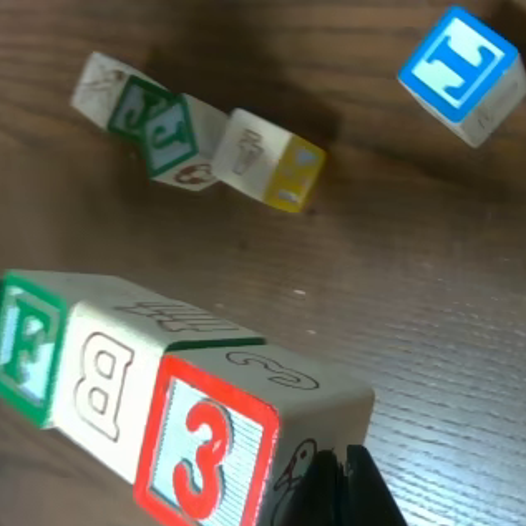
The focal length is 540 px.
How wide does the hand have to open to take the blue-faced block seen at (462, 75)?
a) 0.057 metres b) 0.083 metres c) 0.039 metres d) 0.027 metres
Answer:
c
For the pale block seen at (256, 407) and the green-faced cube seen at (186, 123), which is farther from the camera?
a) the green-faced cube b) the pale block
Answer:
a
